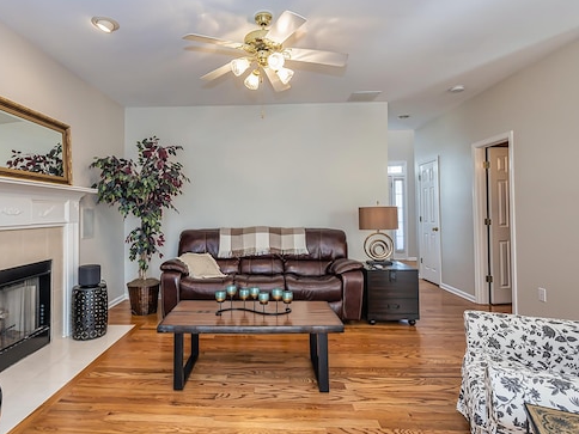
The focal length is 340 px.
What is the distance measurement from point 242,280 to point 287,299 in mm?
1094

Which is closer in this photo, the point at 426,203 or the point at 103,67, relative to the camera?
the point at 103,67

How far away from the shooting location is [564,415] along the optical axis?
3.95ft

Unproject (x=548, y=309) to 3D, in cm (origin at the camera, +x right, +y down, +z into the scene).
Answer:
(238, 85, 347)

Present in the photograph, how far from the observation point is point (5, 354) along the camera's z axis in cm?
228

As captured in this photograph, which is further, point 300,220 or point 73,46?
point 300,220

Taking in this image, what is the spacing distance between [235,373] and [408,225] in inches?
244

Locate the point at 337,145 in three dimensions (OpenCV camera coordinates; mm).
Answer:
(615, -953, 4586)

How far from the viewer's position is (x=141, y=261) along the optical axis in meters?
3.88

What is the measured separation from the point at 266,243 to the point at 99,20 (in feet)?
9.04

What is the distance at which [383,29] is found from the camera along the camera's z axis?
8.82 ft

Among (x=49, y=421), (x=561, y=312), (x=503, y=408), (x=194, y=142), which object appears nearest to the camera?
(x=503, y=408)

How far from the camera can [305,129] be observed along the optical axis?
15.0ft

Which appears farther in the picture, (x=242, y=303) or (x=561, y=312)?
(x=561, y=312)

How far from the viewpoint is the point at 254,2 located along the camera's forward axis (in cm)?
222

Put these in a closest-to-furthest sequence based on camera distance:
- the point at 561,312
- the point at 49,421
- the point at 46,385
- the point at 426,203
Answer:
1. the point at 49,421
2. the point at 46,385
3. the point at 561,312
4. the point at 426,203

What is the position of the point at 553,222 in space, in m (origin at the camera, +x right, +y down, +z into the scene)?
(2.37, 0.05, 3.39)

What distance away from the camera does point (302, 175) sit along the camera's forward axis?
457 centimetres

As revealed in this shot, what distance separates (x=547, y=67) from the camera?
11.1ft

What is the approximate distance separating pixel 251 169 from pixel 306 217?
98cm

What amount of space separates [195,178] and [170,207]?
0.61 m

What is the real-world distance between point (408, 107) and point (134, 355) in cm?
437

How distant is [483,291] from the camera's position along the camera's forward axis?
455 cm
